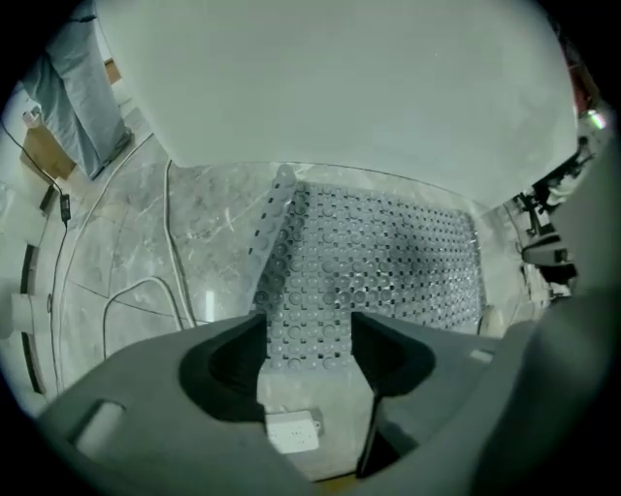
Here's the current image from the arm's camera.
Input: Let me know the depth of the spot at (289, 331). Measure in cm.
Output: 21.4 cm.
Input: Quick one: depth of the spot at (249, 156)? Measure in cm.
Output: 30.3 cm.
Input: What distance separates the spot at (397, 191) from the camera? Measure in cm.
Output: 34.9 cm.
Input: Would you say the spot at (308, 108) sits under 10 cm away from the camera?
Output: No.
